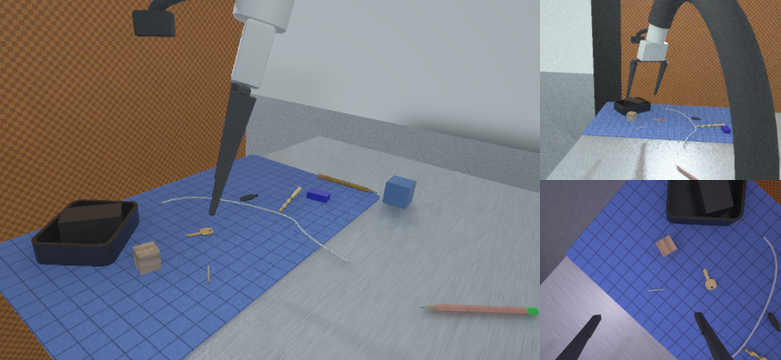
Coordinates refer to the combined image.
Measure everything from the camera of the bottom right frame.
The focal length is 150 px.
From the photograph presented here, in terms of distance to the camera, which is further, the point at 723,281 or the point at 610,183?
the point at 610,183

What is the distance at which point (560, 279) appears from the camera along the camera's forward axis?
0.954 ft

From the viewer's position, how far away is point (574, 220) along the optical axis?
3.866ft

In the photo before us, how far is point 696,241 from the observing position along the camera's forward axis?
27.1 centimetres

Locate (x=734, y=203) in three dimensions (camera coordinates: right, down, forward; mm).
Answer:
(131, -117, 260)

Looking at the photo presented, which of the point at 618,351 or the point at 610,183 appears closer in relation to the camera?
the point at 618,351

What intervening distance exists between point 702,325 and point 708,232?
0.596 feet

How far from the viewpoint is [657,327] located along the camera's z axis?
0.282 m

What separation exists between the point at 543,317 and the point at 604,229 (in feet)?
0.707

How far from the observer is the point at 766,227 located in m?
0.263

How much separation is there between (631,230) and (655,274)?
0.094 metres

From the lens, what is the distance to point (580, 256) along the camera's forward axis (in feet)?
0.931

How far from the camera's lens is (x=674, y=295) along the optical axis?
277 mm

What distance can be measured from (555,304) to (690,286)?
0.267 m

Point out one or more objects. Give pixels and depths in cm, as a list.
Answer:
- block [666, 246]: 24.8 cm
- plug [774, 321]: 26.0 cm
- tray [689, 206]: 26.6 cm
- key [709, 281]: 27.0 cm

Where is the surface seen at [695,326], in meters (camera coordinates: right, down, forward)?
(0.066, 0.108, 0.278)

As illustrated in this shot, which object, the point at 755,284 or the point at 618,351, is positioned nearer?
the point at 755,284

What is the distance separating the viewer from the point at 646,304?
0.281 m
